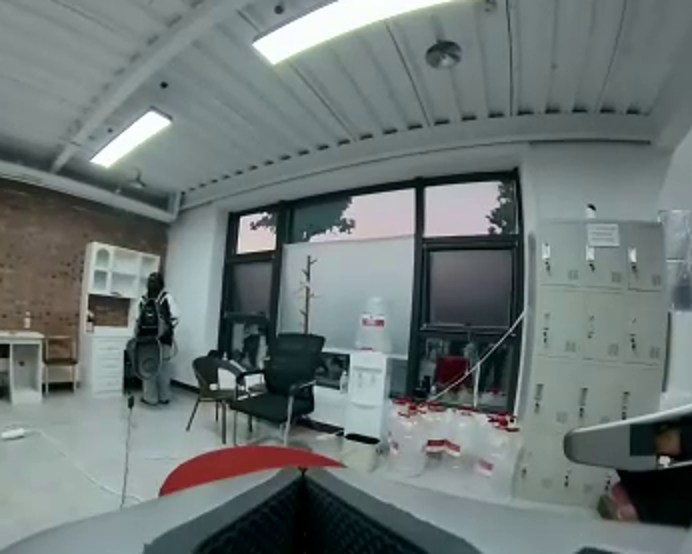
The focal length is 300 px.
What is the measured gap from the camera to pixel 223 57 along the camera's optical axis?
1.796m

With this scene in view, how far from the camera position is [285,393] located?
2.215 metres

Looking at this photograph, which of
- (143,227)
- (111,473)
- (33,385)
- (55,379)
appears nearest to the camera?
(111,473)

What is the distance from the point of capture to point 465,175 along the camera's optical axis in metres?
2.865

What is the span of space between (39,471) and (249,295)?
9.595 feet

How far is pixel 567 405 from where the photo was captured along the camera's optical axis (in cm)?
159.2

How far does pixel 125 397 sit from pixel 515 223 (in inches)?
174.78

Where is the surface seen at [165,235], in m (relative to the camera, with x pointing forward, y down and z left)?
(4.090, -0.712, 2.706)

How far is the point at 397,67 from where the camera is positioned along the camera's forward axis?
1992mm

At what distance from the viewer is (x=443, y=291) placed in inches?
110.55

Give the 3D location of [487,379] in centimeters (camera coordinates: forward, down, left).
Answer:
(253.5, 87.6, -128.7)

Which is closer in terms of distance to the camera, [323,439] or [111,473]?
[111,473]

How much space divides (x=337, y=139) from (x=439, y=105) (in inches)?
39.42

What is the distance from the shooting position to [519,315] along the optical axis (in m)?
2.483

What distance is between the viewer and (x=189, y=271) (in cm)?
377.7

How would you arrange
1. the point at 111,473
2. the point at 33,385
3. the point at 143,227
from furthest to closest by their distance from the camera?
the point at 143,227, the point at 33,385, the point at 111,473

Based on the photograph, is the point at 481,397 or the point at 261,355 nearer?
the point at 481,397

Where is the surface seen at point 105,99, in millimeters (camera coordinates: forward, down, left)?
(1798, -1501, 1810)

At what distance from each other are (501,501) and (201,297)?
374.1cm

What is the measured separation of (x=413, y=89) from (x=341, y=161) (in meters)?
0.996

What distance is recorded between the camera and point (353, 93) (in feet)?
7.477

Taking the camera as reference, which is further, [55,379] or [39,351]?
[55,379]

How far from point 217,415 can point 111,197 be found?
116.67 inches
